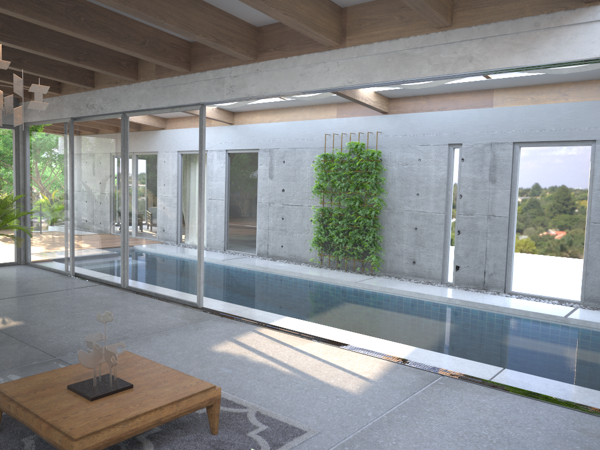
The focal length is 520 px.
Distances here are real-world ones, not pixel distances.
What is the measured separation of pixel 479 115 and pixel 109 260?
6558 millimetres

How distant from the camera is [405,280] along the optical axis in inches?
374

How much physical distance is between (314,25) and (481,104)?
15.9 ft

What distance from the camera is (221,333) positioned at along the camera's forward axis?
5.92 metres

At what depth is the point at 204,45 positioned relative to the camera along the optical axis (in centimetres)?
655

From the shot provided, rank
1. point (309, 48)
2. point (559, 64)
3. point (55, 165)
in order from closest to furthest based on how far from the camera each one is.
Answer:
point (559, 64) → point (309, 48) → point (55, 165)

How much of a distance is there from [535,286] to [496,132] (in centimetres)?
258

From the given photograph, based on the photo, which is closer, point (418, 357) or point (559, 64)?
point (559, 64)

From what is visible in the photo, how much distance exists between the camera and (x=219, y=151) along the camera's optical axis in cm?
1272

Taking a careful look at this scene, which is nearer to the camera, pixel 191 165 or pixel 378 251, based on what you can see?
pixel 191 165

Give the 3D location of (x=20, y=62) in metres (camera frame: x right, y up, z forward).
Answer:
(-3.94, 2.28, 7.32)

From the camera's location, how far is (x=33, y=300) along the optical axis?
7.26 meters

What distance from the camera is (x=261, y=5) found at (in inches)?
174

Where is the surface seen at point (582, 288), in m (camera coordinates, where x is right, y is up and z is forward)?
(4.28, -0.96, 7.88)

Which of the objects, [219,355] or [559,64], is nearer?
[559,64]

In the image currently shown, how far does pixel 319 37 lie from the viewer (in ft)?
16.6

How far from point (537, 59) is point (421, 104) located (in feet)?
17.7

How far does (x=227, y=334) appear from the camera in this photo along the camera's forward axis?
232 inches

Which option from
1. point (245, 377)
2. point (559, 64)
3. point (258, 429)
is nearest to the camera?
point (258, 429)

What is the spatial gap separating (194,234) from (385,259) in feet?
13.9

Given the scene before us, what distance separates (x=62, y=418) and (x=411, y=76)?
12.9ft

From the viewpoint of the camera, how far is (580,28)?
3944 millimetres

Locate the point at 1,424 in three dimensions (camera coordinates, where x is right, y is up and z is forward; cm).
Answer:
(-207, -138, 360)
